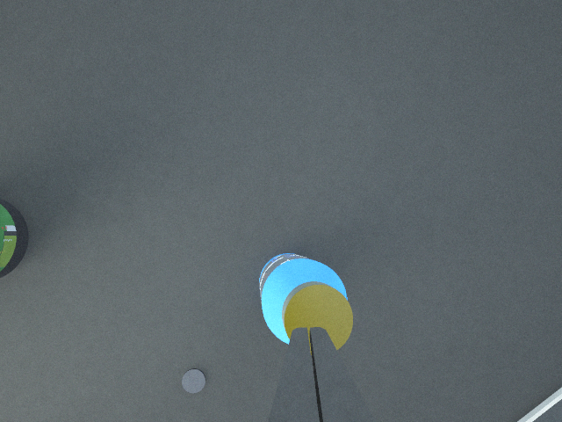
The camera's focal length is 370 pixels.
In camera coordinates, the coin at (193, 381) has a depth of 0.29 metres.
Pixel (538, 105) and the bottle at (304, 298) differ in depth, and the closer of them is the bottle at (304, 298).
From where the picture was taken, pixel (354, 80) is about 0.32 metres away.
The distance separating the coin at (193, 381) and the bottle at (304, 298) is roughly 0.17 metres.
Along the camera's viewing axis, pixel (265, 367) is 0.29 metres out.
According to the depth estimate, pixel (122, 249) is 0.29 metres from the camera.
